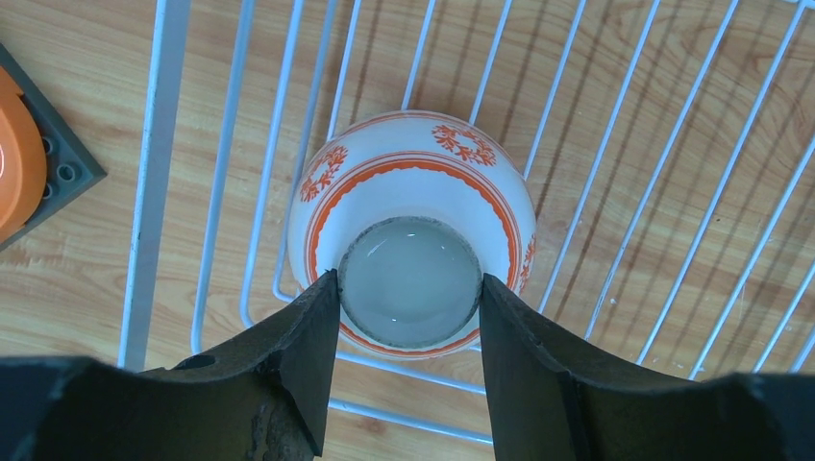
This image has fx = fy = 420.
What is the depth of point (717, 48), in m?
0.199
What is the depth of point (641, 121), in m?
0.208
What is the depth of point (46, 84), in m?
0.209
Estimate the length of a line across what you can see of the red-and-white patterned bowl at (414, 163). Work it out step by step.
Actual size ≈ 9.2 cm
Edge pixels: (296, 197), (531, 203)
Size in the image = √((531 − 296)² + (203 − 197)²) = 235 px
